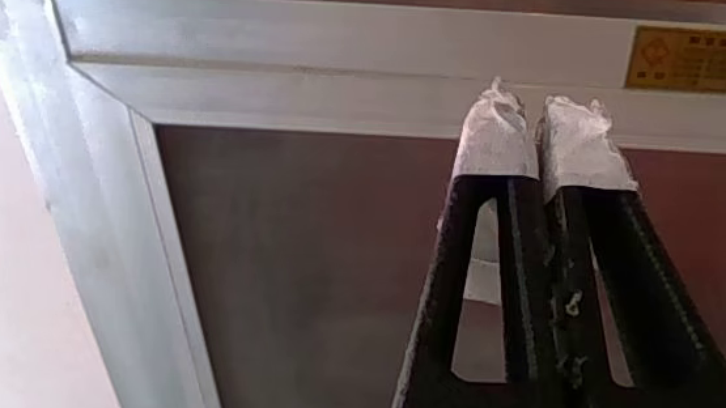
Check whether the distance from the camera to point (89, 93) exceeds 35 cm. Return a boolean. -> true
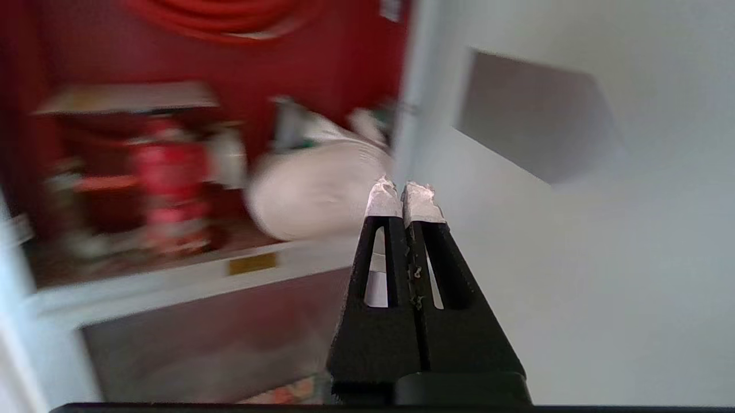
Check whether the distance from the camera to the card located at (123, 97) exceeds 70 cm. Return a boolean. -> false
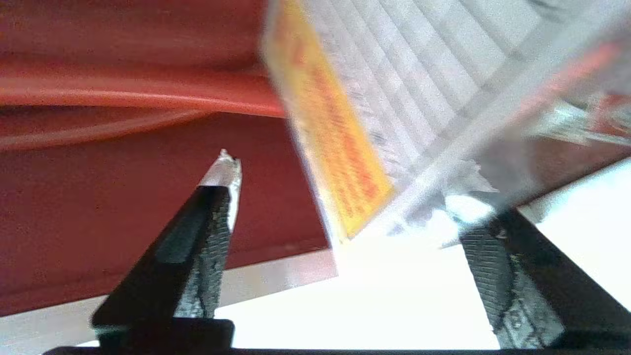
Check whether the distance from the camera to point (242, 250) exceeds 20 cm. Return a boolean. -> true
